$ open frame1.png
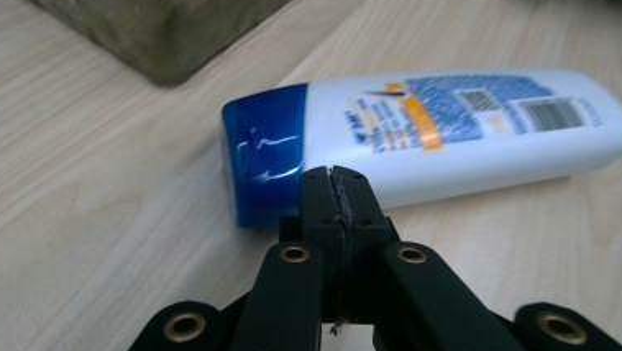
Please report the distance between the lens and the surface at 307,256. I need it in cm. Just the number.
7.1

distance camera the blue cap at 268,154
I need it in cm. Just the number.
11.3

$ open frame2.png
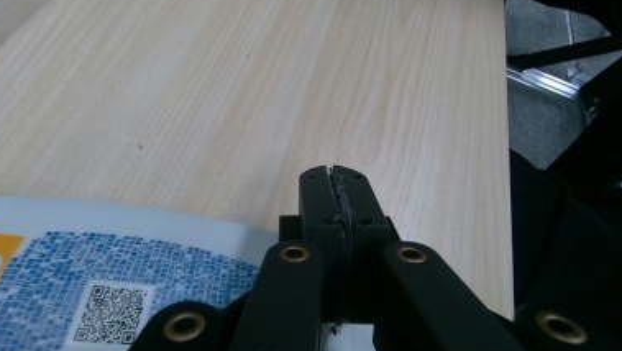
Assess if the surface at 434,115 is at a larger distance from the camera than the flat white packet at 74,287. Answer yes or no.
Yes

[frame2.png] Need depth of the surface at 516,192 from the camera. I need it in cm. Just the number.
27.3

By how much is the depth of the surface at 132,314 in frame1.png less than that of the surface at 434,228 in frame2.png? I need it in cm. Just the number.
4.2

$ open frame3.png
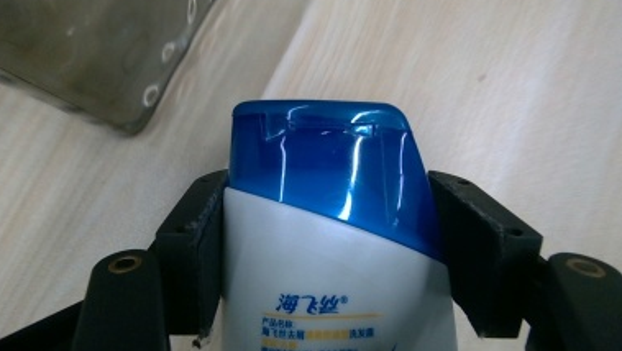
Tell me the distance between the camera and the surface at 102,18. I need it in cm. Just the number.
8.1

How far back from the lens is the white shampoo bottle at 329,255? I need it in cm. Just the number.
7.4

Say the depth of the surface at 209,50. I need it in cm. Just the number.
13.2

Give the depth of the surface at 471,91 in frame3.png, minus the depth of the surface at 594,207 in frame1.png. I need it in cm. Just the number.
-3.7

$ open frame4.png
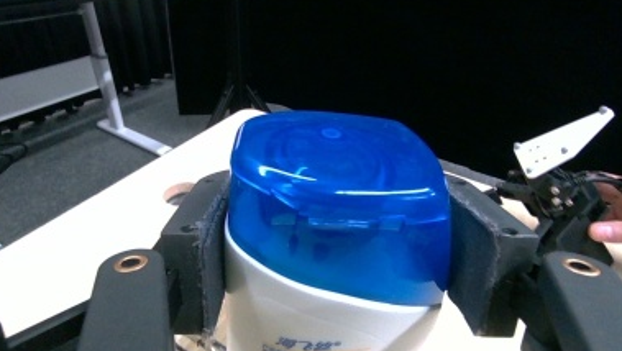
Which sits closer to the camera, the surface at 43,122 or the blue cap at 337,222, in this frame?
blue cap at 337,222

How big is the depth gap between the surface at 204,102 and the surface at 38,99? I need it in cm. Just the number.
36.8

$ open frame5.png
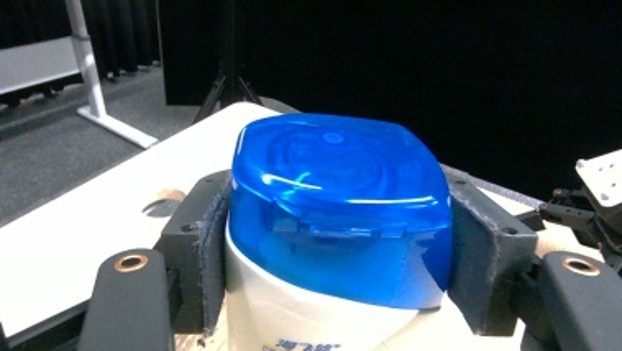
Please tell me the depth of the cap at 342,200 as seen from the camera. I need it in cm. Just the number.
6.9

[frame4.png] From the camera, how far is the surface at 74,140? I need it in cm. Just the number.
168.4

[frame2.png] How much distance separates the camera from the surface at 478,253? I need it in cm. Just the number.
15.3

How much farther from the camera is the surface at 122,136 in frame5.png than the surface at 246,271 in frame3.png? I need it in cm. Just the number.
148.3

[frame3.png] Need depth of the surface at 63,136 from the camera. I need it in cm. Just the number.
12.6

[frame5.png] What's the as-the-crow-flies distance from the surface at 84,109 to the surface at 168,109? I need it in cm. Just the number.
38.6

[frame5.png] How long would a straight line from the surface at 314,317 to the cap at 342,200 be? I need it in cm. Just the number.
2.6

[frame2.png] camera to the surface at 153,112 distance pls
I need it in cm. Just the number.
14.4

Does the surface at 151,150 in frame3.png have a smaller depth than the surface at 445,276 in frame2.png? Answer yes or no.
No

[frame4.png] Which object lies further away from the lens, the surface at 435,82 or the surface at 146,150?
surface at 146,150

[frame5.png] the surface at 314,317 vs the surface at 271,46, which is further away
surface at 271,46

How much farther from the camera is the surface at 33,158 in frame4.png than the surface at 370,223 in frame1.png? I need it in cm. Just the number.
145.9

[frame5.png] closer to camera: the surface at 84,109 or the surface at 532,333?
surface at 532,333

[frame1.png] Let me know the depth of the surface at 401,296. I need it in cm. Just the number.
6.3

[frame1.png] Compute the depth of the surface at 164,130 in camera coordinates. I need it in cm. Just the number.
14.7

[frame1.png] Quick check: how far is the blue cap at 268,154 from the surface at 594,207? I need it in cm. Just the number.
16.0

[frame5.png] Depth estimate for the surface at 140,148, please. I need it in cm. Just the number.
153.0

